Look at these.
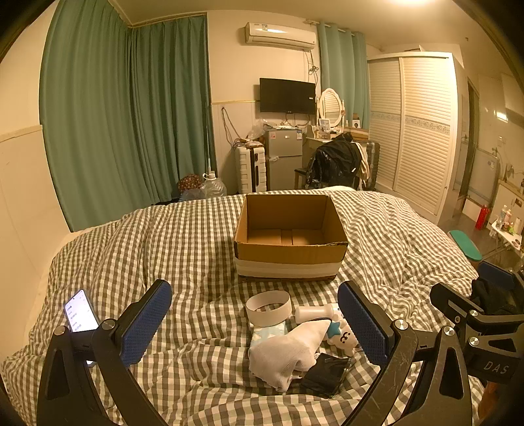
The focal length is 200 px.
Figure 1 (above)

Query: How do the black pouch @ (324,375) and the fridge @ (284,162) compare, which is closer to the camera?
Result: the black pouch
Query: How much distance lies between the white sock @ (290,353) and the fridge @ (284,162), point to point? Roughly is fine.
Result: about 81 in
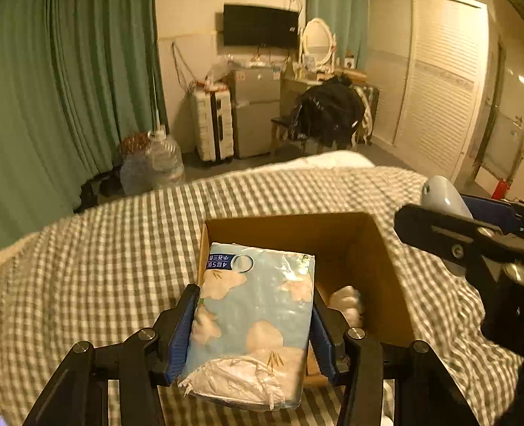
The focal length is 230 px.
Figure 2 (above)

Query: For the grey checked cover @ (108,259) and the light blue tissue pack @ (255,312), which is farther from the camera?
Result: the grey checked cover
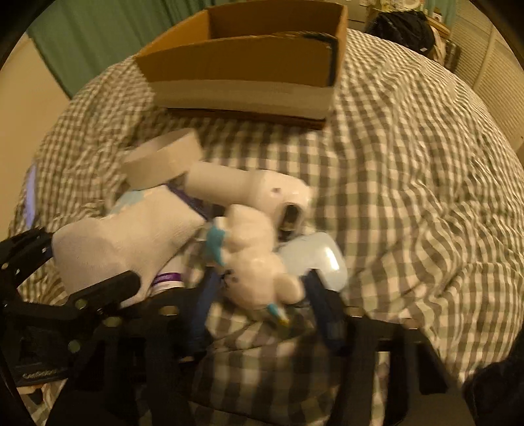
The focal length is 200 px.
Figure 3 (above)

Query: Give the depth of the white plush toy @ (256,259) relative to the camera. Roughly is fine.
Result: about 4 in
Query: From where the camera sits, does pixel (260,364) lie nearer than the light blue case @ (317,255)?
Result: yes
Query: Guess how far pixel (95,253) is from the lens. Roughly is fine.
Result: about 4 in
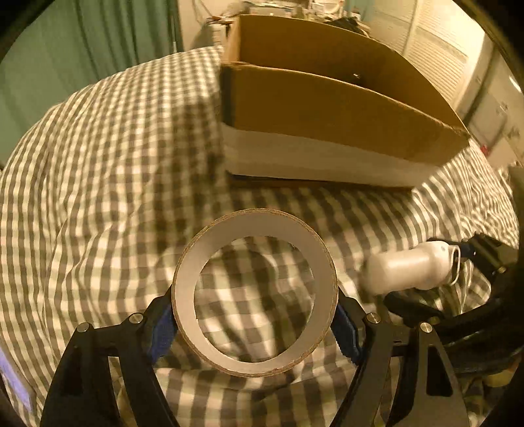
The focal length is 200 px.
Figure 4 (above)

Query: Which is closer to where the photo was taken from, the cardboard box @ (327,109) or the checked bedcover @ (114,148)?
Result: the cardboard box
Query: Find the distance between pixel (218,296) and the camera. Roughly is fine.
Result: about 5 in
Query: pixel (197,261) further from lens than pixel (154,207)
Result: no
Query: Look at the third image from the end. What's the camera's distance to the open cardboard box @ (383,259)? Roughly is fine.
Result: about 10 in
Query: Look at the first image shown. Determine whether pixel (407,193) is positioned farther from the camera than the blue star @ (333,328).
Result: yes
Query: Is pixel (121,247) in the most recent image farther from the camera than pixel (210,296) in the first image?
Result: no
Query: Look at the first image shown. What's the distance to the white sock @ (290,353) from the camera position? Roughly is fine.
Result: about 8 in
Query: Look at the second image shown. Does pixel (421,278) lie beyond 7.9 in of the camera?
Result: yes
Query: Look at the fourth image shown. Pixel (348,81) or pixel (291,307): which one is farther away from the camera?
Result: pixel (348,81)
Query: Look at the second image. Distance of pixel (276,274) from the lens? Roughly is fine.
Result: about 4 in
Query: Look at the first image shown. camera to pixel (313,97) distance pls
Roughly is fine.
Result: about 82 in
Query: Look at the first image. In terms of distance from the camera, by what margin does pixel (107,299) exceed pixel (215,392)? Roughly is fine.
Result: about 4 in
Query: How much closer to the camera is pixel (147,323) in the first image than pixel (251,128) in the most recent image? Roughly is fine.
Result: 1 in
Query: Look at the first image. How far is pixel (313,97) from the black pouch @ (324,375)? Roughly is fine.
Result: about 106 in
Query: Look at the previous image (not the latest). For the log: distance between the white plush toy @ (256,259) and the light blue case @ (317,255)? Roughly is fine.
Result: about 2 in
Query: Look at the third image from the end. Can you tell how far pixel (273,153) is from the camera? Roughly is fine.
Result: about 71 in
